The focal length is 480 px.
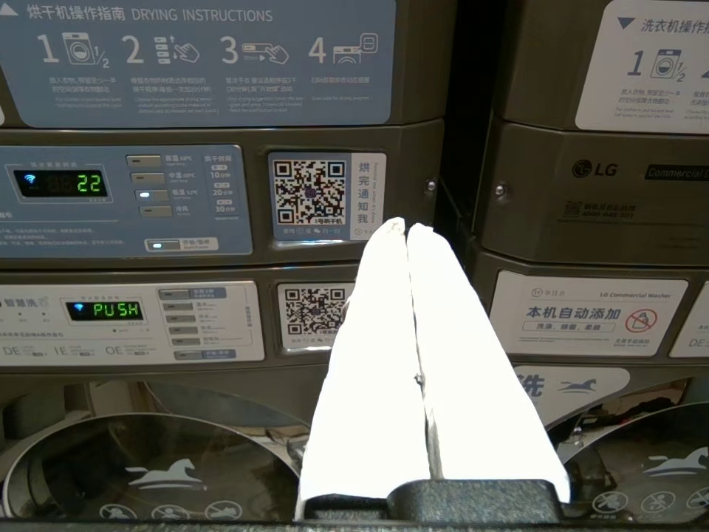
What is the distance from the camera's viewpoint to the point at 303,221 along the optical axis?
0.447 metres

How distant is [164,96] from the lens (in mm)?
374

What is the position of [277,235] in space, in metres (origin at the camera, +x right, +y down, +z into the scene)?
(-0.070, -0.028, 0.453)

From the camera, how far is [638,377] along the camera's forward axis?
0.564 metres

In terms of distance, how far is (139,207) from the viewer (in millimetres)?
423

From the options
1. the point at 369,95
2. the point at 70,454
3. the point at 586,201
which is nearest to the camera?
the point at 369,95

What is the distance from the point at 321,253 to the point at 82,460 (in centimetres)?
46.6

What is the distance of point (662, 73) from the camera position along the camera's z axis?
1.231 ft

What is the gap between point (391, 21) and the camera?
1.179 ft

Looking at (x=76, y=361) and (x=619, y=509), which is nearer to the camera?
(x=76, y=361)

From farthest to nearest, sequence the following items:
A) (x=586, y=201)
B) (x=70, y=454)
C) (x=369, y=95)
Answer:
1. (x=70, y=454)
2. (x=586, y=201)
3. (x=369, y=95)

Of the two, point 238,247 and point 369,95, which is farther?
point 238,247

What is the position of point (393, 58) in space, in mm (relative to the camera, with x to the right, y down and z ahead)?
(30, -157, 375)

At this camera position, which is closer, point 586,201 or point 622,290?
point 586,201

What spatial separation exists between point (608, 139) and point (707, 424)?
480mm

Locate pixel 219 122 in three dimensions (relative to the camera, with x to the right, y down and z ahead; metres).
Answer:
(-0.105, -0.112, 0.387)

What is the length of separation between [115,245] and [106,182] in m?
0.062

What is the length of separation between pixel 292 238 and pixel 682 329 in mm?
429

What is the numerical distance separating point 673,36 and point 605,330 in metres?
0.293

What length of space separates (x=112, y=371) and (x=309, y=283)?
0.789 feet

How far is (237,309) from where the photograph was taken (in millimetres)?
491

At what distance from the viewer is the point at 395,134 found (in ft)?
1.341

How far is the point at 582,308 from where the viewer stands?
0.508 metres
